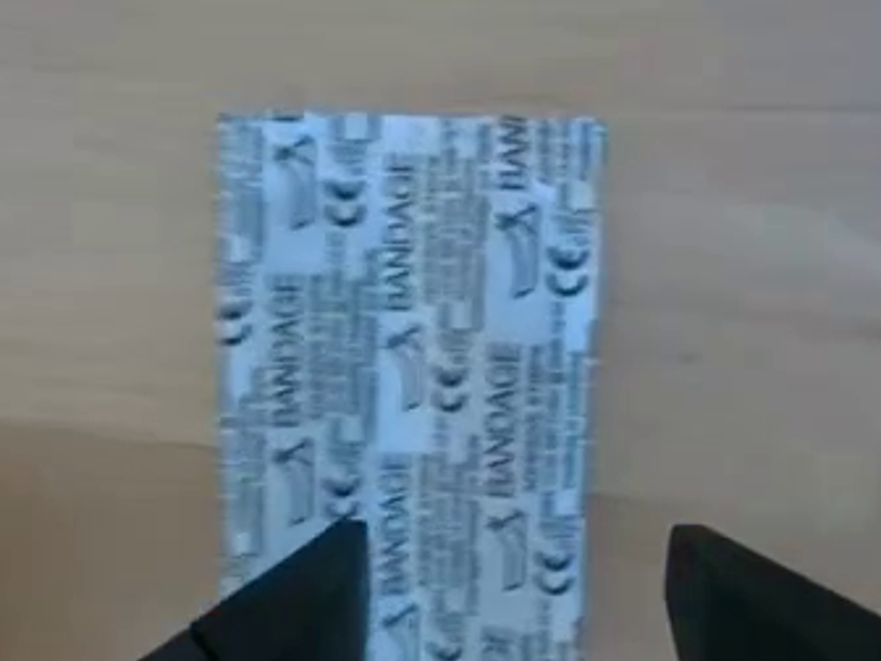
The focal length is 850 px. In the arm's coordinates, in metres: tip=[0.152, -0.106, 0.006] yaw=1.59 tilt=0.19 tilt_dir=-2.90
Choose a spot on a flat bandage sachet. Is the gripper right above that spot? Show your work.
Flat bandage sachet: at (407, 410)
Spot straight below the gripper: (521, 516)
Offset right in the image ≈ -0.018 m
Offset up in the image ≈ 0.016 m
Image right, in the arm's axes = (cos(yaw), sin(yaw)) = (cos(1.59), sin(1.59)) = (-0.019, 1.000)
Image up, in the arm's axes = (-sin(yaw), cos(yaw)) = (-1.000, -0.019)
Move = offset right × image right + offset up × image up = -0.018 × (-0.019, 1.000) + 0.016 × (-1.000, -0.019) = (-0.016, -0.018) m
Goal = tip + move = (0.152, -0.106) + (-0.016, -0.018) = (0.136, -0.124) m
Distance to move = √((-0.016)² + (-0.018)²) = 0.024 m
Lined up (within 0.02 m)? 0.024 ≥ 0.02, so no
